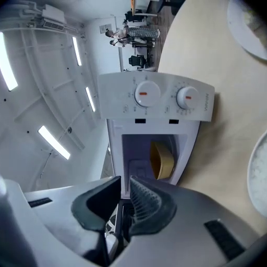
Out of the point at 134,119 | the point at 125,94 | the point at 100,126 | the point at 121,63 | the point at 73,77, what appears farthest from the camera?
the point at 100,126

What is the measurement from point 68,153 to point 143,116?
2.47 metres

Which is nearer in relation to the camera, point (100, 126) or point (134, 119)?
point (134, 119)

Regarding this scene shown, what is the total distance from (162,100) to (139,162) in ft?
1.45

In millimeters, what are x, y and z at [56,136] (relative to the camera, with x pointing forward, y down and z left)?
(1856, 56, 2479)

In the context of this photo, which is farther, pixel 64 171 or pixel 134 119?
pixel 64 171

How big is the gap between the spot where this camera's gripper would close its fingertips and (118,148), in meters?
0.10

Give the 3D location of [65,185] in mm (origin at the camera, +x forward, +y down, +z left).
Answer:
(1851, 1831, 2353)

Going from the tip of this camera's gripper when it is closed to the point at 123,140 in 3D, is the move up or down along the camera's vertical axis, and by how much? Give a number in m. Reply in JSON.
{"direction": "up", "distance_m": 0.038}

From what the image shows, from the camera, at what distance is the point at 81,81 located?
282.6 cm

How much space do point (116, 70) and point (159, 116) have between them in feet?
14.25

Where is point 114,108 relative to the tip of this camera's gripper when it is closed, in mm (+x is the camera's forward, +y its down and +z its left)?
(28, -101, 15)

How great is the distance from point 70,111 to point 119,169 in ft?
11.32

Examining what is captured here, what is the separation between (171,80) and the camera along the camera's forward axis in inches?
4.43

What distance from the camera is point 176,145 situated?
243 mm

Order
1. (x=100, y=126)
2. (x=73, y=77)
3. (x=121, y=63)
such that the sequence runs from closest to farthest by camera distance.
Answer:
(x=73, y=77) → (x=121, y=63) → (x=100, y=126)

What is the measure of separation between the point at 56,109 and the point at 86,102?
1.84m

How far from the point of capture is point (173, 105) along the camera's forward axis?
131 mm

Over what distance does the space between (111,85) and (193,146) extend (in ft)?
0.83

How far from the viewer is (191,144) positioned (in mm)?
199

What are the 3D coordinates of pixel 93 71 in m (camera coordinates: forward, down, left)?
(3.037, -3.137, 1.927)

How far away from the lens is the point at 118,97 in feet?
0.40

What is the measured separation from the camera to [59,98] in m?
1.90

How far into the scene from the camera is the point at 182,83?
0.11m

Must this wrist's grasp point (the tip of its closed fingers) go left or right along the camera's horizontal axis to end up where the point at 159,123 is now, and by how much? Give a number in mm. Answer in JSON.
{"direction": "right", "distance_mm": 76}

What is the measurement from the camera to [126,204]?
25.1 cm

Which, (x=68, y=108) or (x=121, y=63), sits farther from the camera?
(x=121, y=63)
